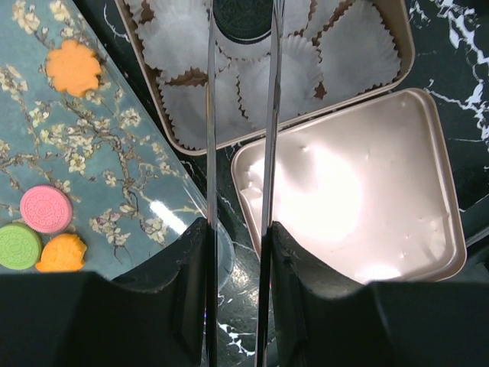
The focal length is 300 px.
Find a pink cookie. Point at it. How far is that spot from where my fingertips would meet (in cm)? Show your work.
Where the fingertips would meet: at (241, 225), depth ≈ 14.9 cm
Pink cookie: at (46, 208), depth ≈ 26.7 cm
Ahead = object depth - fingertip depth = 26.7 - 14.9 = 11.8 cm
Right of the fingertips ≈ -17.9 cm
Down from the fingertips ≈ 0.1 cm
Straight-line distance = √(ahead² + right² + down²) = √(11.8² + (-17.9)² + 0.1²) = 21.4 cm
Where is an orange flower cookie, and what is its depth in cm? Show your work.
Position in the image: (72, 67)
Edges: (61, 44), (86, 92)
Apparent size = √((86 - 61)² + (92 - 44)²) = 54 px
True size ≈ 4.2 cm
Depth = focal length · true size / apparent size = 300 · 4.2 / 54 = 23.3 cm
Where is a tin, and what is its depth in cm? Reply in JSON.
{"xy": [405, 53], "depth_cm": 21.2}
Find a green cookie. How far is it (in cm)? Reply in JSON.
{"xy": [19, 244], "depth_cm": 27.2}
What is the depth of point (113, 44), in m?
0.254
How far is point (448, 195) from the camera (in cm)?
27.8
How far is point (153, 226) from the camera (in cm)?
27.9
